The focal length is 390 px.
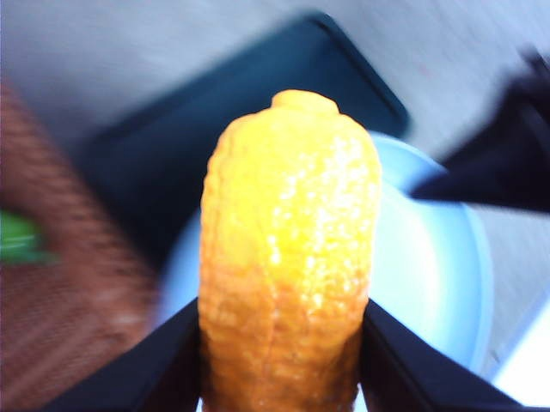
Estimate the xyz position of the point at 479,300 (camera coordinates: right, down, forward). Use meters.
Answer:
(0.138, 0.066, 0.274)

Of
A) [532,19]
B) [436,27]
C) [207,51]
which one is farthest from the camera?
[532,19]

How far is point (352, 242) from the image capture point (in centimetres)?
8.8

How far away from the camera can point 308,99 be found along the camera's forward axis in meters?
0.097

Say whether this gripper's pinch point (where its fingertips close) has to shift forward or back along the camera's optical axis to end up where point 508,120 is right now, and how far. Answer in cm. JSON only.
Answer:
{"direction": "forward", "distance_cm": 8.5}

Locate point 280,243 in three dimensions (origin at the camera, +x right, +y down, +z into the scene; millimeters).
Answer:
(0, 8, 82)

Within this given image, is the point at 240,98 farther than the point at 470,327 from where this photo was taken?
Yes

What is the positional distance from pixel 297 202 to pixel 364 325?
0.130 ft

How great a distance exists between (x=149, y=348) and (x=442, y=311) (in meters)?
0.246

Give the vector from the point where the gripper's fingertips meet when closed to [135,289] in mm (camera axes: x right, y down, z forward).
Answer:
(-91, 22, 119)

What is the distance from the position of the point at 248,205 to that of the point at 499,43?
1.642 ft

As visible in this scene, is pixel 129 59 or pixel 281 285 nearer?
pixel 281 285

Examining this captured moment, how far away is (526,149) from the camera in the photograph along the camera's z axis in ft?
0.633

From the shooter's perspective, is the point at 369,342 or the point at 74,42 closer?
the point at 369,342

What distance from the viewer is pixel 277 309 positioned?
82 millimetres

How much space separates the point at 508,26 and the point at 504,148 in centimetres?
36.7

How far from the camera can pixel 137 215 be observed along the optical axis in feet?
0.999

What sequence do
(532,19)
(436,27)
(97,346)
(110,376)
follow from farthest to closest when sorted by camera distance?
1. (532,19)
2. (436,27)
3. (97,346)
4. (110,376)

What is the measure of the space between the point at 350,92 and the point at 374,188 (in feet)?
1.040

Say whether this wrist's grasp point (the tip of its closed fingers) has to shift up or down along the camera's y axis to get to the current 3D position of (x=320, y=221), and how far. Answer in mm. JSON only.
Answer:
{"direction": "up", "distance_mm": 27}

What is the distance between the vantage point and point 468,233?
27.5 cm

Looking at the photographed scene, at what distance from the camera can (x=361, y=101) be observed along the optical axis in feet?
1.272

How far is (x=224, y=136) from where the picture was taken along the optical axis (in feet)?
0.313

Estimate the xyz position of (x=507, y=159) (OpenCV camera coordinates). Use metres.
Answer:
(0.116, -0.024, 0.201)

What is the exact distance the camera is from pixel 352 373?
0.097 metres

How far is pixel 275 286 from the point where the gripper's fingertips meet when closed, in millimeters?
43

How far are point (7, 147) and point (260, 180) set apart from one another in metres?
0.252
